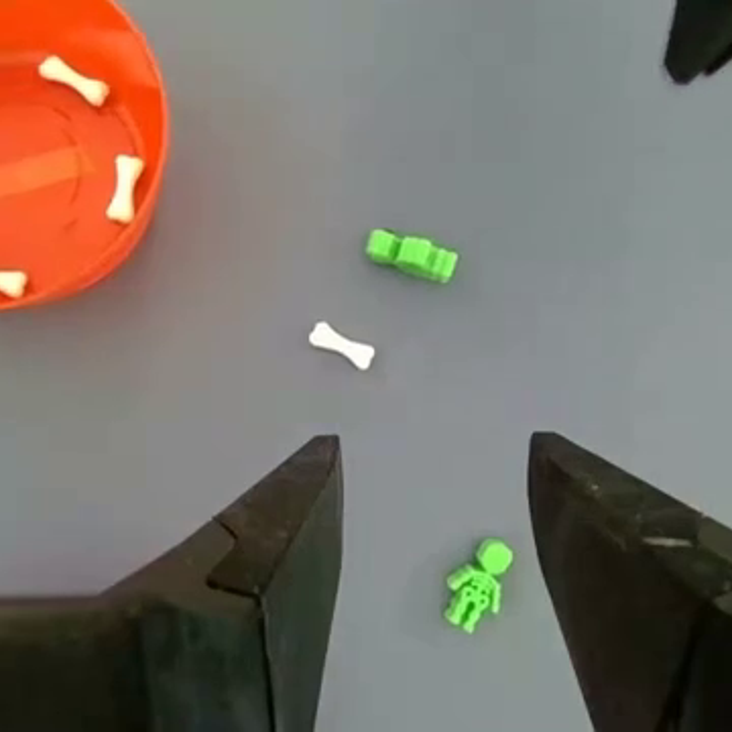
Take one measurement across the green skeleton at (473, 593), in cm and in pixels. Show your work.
Physical size ~ 3.5 cm
Endpoints: (464, 631), (487, 539)
Size in pixels = sqrt((487 - 464)**2 + (631 - 539)**2) = 95 px
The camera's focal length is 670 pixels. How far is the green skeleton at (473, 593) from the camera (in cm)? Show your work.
Depth = focal length * physical size / size in pixels = 670 * 3.5 / 95 = 24.7 cm
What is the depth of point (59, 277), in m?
0.240
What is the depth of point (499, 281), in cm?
27.0
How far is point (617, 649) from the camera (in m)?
0.077
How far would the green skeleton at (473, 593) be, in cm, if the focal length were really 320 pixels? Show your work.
Depth = focal length * physical size / size in pixels = 320 * 3.5 / 95 = 11.8 cm
